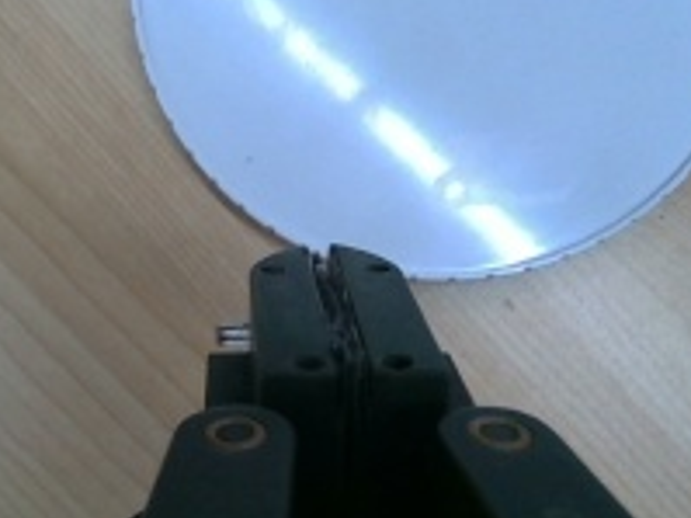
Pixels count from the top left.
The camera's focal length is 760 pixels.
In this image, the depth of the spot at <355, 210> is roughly 20.5 cm.
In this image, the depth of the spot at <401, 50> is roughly 20.7 cm.
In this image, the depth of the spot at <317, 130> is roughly 20.5 cm.
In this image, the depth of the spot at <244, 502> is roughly 6.1 cm.
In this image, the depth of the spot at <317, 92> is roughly 20.5 cm.
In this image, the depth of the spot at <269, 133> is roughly 20.3 cm.
